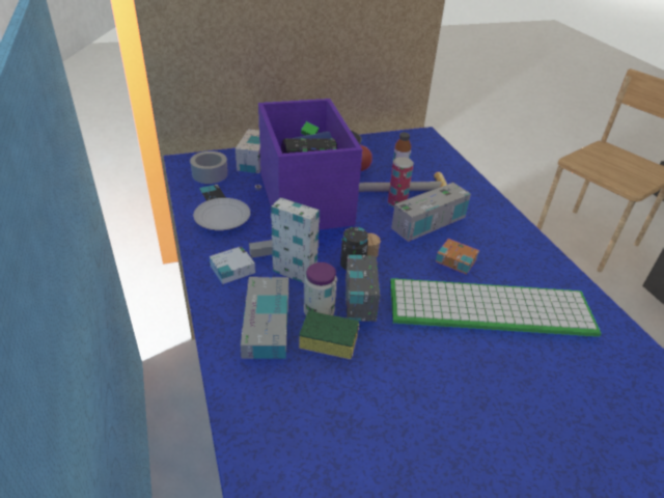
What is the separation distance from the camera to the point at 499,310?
114.1cm

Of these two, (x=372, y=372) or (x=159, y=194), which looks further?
(x=159, y=194)

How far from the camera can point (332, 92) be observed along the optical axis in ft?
5.77

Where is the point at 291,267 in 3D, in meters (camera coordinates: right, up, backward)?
(-0.092, -0.041, -1.195)

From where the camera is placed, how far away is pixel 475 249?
4.216 feet

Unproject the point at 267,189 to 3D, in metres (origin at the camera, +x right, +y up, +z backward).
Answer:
(-0.179, 0.165, -1.472)

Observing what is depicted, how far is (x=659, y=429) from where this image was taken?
0.95 metres

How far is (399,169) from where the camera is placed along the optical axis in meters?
1.38

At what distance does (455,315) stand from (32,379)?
780 millimetres

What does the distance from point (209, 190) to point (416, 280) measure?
0.65 metres

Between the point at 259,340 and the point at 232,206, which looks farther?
the point at 232,206

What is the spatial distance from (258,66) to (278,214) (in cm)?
71.0

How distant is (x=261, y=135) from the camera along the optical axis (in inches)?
56.59

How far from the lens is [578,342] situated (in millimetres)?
1102

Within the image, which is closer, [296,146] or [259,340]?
[259,340]

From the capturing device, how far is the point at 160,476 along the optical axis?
1.77 m

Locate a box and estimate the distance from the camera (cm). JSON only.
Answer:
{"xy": [232, 265], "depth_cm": 119.5}

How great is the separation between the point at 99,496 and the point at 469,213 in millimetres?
1085
